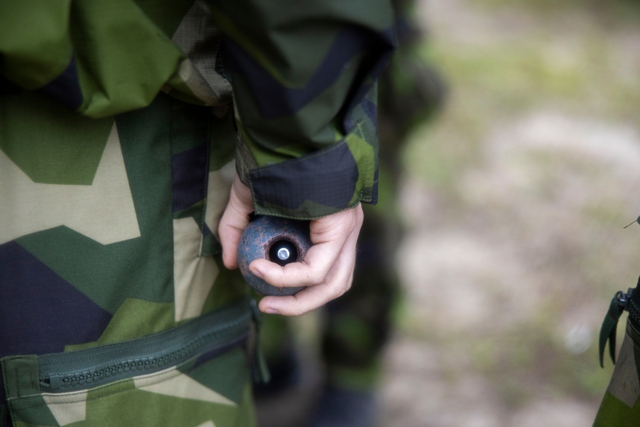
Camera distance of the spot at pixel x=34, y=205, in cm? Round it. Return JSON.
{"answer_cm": 66}

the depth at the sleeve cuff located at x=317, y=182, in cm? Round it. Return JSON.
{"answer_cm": 66}

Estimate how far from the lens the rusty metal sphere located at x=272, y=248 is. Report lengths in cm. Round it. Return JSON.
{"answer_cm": 71}

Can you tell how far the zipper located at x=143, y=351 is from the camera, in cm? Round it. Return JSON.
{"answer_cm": 71}

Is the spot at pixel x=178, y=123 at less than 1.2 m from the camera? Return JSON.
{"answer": true}

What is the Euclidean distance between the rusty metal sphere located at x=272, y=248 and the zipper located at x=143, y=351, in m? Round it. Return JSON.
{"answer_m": 0.13}

